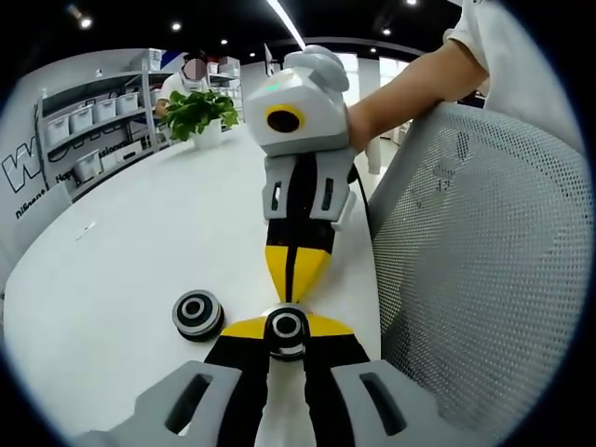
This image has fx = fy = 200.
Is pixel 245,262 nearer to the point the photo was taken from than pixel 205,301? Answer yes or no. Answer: No
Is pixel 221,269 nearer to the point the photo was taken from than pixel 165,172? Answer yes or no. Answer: Yes
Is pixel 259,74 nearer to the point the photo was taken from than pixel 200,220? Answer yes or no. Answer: No
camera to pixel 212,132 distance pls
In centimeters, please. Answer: 73.9
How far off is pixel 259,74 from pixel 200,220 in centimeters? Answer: 590.5
